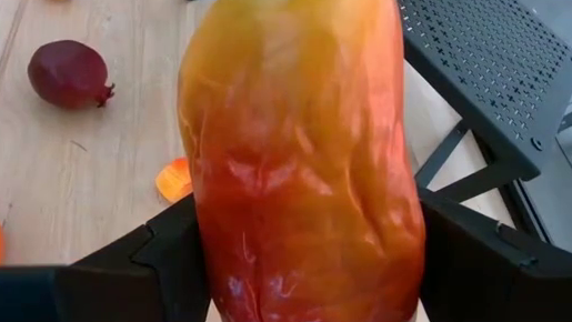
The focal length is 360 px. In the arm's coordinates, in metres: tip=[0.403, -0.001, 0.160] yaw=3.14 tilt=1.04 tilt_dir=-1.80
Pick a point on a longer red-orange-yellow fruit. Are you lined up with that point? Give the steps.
Longer red-orange-yellow fruit: pixel (290, 74)
Where the gripper would land if lowered straight down: (305, 193)
Offset right in the image ≈ -0.025 m
Offset up in the image ≈ -0.002 m
Image right, in the arm's axes = (cos(yaw), sin(yaw)) = (cos(3.14), sin(3.14)) = (-1.000, 0.002)
Image up, in the arm's axes = (-sin(yaw), cos(yaw)) = (-0.002, -1.000)
Move = offset right × image right + offset up × image up = -0.025 × (-1.000, 0.002) + (-0.002) × (-0.002, -1.000) = (0.025, 0.002) m
Target = tip + move = (0.403, -0.001) + (0.025, 0.002) = (0.428, 0.001) m
Length of the move = √(0.025² + 0.002²) = 0.025 m
Lined up (within 0.02 m)? 0.025 ≥ 0.02, so no
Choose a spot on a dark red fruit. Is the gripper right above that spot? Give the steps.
Dark red fruit: pixel (66, 67)
Where the gripper would land if lowered straight down: (305, 193)
Offset right in the image ≈ -0.114 m
Offset up in the image ≈ 0.126 m
Image right, in the arm's axes = (cos(yaw), sin(yaw)) = (cos(3.14), sin(3.14)) = (-1.000, 0.002)
Image up, in the arm's axes = (-sin(yaw), cos(yaw)) = (-0.002, -1.000)
Move = offset right × image right + offset up × image up = -0.114 × (-1.000, 0.002) + 0.126 × (-0.002, -1.000) = (0.114, -0.126) m
Target = tip + move = (0.403, -0.001) + (0.114, -0.126) = (0.517, -0.127) m
Length of the move = √(0.114² + (-0.126)²) = 0.170 m
Lined up (within 0.02 m)? 0.170 ≥ 0.02, so no
